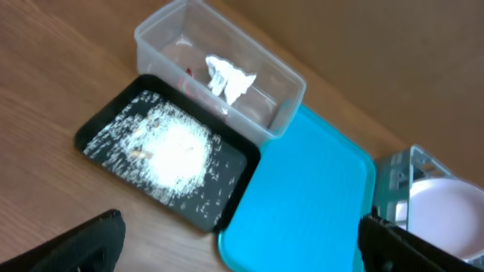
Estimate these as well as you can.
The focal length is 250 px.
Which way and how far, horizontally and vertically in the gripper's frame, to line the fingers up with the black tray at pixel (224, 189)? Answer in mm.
left 36, down 218
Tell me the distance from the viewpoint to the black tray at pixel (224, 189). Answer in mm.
460
